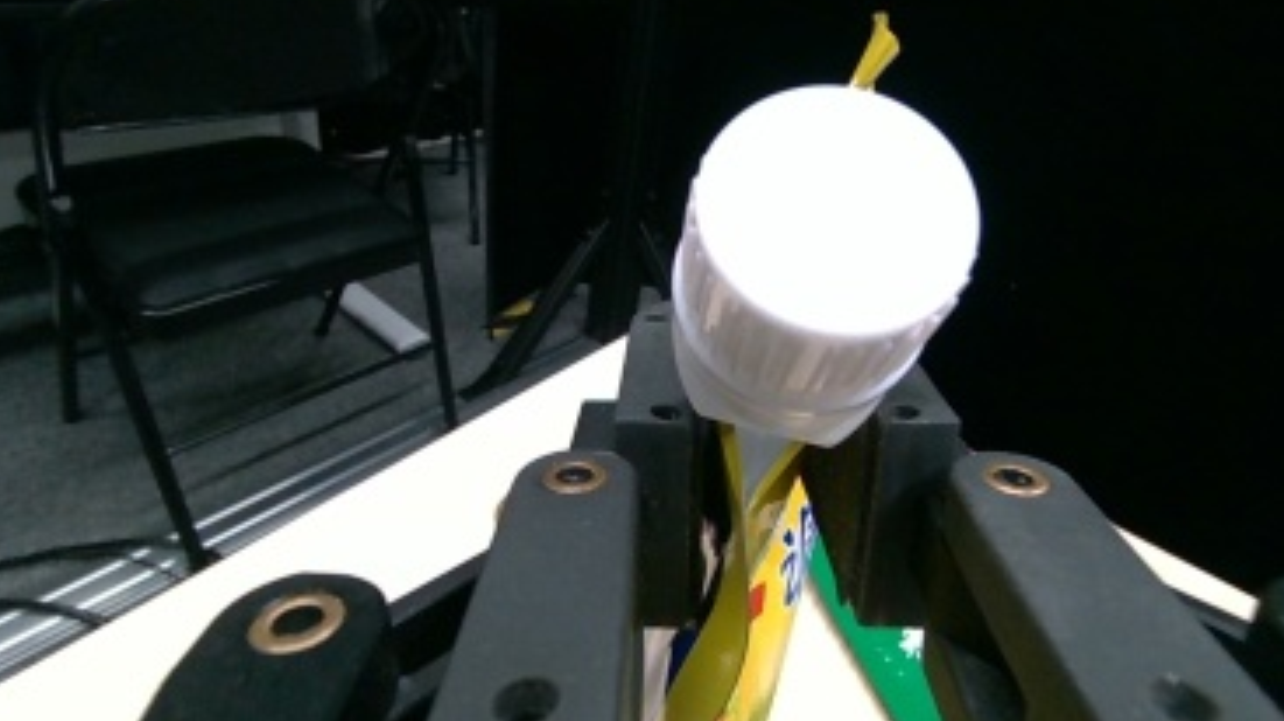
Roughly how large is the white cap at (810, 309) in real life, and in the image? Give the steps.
Physical size ≈ 3.3 cm
Opposite edges: (780, 431), (865, 92)
Apparent size = √((865 − 780)² + (431 − 92)²) = 349 px
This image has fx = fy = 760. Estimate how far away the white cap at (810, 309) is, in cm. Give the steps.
Distance from the camera = focal length × physical size ÷ apparent size = 760 × 3.3 ÷ 349 = 7.2 cm
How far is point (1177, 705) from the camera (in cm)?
5.2
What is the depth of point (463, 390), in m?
1.44
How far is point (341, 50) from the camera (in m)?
0.89
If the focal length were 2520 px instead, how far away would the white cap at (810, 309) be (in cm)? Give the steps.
Distance from the camera = focal length × physical size ÷ apparent size = 2520 × 3.3 ÷ 349 = 23.8 cm
